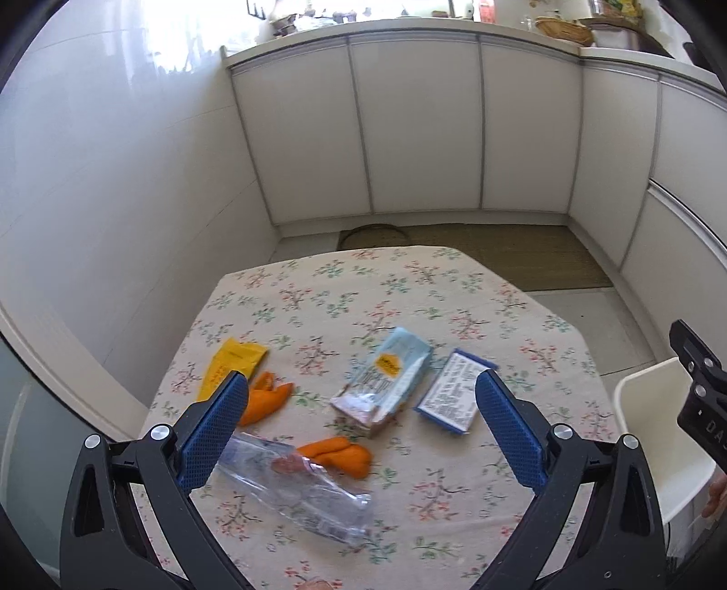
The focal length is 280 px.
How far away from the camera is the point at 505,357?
0.977ft

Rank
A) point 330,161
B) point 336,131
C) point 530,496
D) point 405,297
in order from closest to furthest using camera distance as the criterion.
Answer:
point 530,496
point 405,297
point 336,131
point 330,161

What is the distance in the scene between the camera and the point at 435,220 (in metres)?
0.996

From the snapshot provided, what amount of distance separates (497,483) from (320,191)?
95.5 cm

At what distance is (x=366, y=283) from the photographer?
41.2 centimetres

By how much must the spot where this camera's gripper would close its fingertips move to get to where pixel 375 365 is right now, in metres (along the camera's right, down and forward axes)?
(0.012, 0.037, 0.154)

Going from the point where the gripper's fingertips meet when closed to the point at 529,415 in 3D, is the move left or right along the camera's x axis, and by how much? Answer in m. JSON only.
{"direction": "right", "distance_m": 0.053}

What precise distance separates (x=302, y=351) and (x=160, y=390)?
0.235 meters

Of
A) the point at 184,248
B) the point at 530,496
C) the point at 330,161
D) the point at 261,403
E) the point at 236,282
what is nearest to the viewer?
the point at 530,496

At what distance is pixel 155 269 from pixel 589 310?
43.70 inches

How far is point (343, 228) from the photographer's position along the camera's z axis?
106.0 centimetres

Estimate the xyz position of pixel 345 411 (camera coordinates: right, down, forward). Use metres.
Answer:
(-0.017, 0.108, 0.247)

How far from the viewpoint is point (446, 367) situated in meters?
0.283

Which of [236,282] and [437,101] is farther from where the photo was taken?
[437,101]

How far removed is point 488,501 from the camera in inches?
7.28

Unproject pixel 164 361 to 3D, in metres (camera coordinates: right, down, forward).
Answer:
(-0.423, 0.137, 0.475)

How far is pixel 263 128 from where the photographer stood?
767 mm

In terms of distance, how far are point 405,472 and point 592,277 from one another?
2.963 ft

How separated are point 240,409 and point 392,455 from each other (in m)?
0.196

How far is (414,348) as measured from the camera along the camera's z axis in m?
0.296

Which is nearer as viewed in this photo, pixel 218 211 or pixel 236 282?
pixel 236 282

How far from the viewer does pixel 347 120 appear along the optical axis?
2.453ft

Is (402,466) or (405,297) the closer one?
(402,466)

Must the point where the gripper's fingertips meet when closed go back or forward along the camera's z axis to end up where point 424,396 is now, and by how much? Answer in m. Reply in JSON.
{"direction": "forward", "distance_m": 0.131}

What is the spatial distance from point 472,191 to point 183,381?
0.979m

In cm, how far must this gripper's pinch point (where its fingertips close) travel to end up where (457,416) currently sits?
16.4

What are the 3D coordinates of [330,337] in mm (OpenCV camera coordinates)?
(-42, 52, 350)
